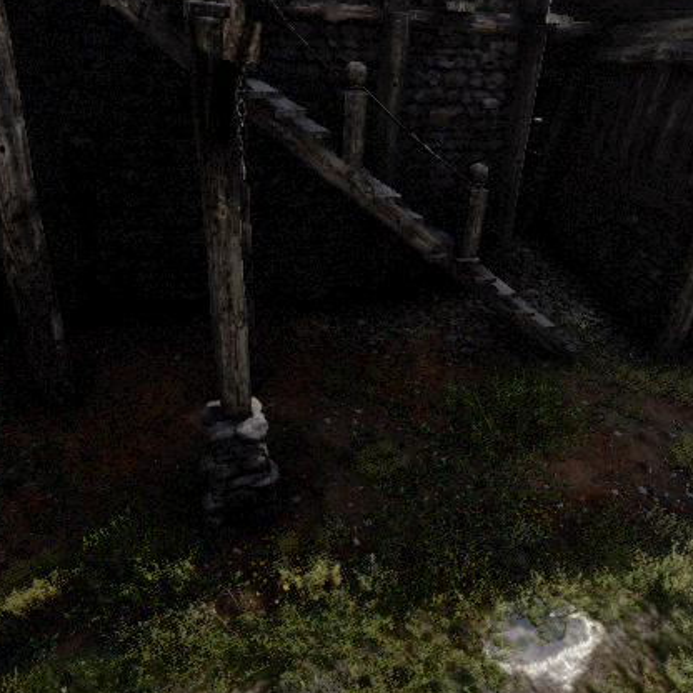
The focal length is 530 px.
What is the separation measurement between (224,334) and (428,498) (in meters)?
3.24

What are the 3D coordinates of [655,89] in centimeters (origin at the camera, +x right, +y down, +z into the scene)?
(588, -486, 985)

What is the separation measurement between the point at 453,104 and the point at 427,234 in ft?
9.60

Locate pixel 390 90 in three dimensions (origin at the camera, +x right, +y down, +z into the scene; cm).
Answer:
(72, -406, 852)

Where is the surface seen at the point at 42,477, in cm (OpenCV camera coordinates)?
(-347, 151, 631)

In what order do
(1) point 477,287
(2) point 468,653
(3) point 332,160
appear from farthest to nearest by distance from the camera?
1. (1) point 477,287
2. (3) point 332,160
3. (2) point 468,653

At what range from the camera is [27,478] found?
626 centimetres

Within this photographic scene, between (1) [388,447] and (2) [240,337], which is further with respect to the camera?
(1) [388,447]

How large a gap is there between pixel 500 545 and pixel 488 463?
136 cm

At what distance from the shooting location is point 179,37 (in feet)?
19.2

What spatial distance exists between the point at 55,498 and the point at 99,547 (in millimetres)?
907

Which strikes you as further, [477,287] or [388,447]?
[477,287]

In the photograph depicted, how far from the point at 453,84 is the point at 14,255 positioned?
6.97m

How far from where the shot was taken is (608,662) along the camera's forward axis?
4.60 metres

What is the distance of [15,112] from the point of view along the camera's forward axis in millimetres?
5796

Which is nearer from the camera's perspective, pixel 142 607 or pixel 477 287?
pixel 142 607

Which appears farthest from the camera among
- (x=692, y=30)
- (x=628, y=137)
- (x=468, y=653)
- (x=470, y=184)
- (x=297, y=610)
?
(x=628, y=137)

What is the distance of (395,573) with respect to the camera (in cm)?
546

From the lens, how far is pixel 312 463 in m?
6.78

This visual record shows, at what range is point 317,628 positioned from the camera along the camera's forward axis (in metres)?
4.64

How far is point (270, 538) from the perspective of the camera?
18.8ft

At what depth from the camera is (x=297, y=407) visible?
7843 mm

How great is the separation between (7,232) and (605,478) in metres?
7.90
